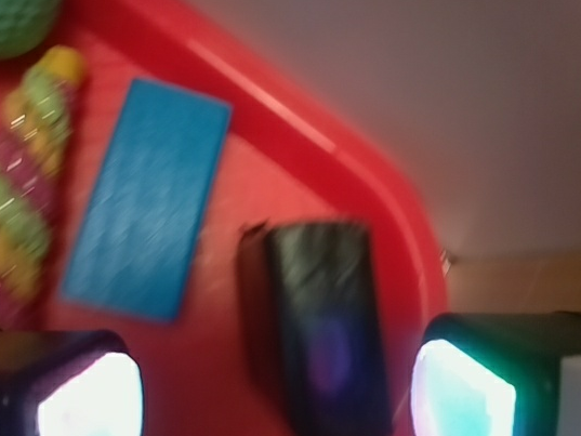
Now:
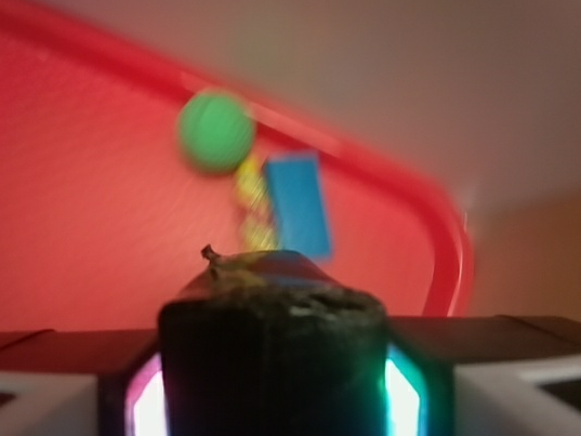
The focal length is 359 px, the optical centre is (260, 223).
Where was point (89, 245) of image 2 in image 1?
out of view
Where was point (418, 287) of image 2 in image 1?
hidden
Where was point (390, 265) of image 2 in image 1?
hidden
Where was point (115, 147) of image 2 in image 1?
out of view
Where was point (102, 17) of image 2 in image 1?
out of view
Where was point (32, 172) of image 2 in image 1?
out of view
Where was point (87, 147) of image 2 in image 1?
out of view
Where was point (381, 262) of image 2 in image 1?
hidden
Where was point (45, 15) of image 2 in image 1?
out of view
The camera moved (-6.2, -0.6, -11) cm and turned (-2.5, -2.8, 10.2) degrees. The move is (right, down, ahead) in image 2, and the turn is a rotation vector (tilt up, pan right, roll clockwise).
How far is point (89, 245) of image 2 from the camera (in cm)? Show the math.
In image 1: out of view, so can't triangulate
Depth by eye: about 18.7 cm
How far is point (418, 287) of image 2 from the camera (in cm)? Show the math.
In image 1: hidden, so can't triangulate
Depth by eye: about 22.7 cm
